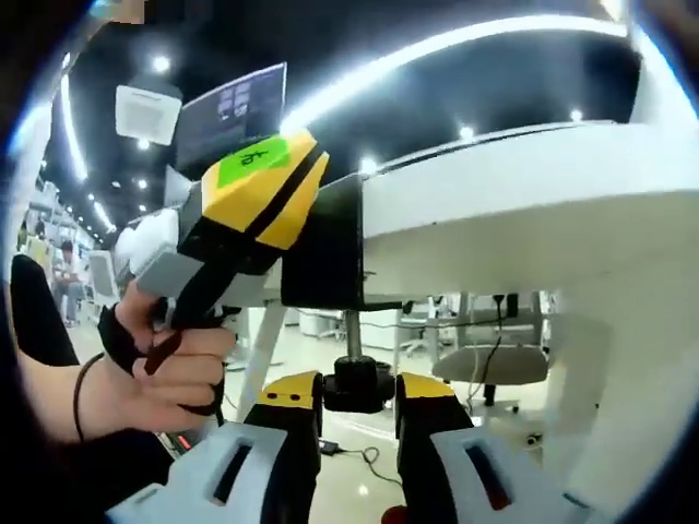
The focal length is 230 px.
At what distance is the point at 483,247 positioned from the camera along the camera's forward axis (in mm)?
83

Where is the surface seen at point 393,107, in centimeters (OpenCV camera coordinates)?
(40.6, -192.1, 238.6)

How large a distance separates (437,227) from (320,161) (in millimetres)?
51

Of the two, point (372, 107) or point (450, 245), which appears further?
point (372, 107)

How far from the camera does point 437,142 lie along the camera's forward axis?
9.636ft

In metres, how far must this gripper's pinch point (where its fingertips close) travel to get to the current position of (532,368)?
0.887

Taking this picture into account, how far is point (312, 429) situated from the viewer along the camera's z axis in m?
0.062

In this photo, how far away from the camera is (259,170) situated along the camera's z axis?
0.070 metres

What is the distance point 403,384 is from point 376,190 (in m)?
0.080

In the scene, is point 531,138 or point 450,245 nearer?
point 531,138

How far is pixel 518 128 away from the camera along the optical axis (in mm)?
2137

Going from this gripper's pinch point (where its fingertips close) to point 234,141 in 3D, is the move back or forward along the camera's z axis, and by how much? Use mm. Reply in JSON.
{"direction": "forward", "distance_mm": 598}

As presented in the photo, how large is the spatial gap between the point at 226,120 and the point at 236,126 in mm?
72

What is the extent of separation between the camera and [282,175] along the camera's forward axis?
76mm

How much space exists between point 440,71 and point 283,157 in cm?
276.7

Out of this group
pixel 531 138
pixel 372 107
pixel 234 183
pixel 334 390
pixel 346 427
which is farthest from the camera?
pixel 372 107

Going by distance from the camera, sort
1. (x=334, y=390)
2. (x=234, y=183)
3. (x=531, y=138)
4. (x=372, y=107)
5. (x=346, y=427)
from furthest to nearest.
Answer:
(x=372, y=107) → (x=346, y=427) → (x=334, y=390) → (x=234, y=183) → (x=531, y=138)

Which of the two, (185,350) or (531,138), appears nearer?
(531,138)

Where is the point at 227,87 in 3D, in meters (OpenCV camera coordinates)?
(-0.582, -0.763, 0.664)

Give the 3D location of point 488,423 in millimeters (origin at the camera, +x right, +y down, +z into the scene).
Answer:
(621, 783, 792)

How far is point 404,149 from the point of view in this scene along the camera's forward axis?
3169 mm

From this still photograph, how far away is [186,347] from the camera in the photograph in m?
0.094

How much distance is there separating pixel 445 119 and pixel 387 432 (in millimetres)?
3289

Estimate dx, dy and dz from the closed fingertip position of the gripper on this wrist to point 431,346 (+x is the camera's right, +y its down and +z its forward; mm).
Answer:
(321, 341, 871)

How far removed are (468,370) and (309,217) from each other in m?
0.950

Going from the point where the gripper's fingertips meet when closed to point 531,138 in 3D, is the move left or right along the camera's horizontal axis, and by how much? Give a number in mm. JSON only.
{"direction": "right", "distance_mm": 40}

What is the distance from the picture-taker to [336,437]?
3.012ft
